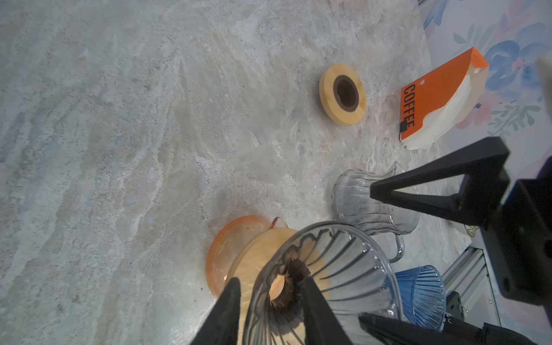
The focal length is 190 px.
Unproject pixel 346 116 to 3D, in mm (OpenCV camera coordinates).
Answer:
(125, -94, 327)

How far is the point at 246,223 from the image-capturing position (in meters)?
0.241

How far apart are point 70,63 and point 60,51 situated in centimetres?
1.3

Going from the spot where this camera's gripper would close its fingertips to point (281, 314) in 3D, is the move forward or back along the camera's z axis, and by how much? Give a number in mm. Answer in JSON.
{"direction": "forward", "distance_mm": 73}

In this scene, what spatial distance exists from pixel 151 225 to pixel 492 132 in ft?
2.631

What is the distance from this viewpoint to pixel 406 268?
40.8cm

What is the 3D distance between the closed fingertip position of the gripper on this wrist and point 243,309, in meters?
0.072

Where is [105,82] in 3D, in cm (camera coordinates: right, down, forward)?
(-17.5, -9.3, 20.3)

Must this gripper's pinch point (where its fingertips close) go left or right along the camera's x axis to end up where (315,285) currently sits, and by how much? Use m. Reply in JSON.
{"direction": "right", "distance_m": 0.020}

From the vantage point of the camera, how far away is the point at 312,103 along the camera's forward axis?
0.331 meters

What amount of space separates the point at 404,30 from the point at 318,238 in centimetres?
61.6

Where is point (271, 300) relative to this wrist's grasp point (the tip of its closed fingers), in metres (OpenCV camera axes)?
(0.000, 0.054, 0.081)

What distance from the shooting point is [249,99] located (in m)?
0.278

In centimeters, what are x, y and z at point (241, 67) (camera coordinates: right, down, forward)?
(-4.4, -14.5, 27.6)

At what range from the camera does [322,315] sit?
0.226 feet

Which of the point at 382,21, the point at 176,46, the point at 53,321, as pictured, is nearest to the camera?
the point at 53,321

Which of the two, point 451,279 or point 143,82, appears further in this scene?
point 451,279

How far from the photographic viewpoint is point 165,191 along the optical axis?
21.9 cm

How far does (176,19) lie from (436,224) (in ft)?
2.123

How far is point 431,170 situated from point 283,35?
0.293 metres

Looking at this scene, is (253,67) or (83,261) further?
(253,67)

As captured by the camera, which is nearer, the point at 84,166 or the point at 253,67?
the point at 84,166

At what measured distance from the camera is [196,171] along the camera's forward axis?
0.236m

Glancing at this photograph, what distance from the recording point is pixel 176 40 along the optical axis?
9.44 inches

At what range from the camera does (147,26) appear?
0.743 ft

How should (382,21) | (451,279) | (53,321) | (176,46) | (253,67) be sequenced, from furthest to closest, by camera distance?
(451,279) > (382,21) > (253,67) > (176,46) > (53,321)

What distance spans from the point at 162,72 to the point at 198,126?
69 millimetres
